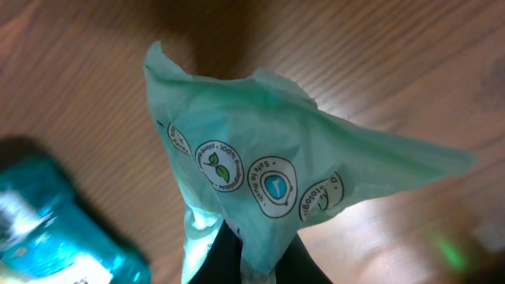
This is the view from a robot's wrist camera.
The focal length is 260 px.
Q: Tell the distance of the fingers tips to the teal packet at 276,164.
A: about 37 mm
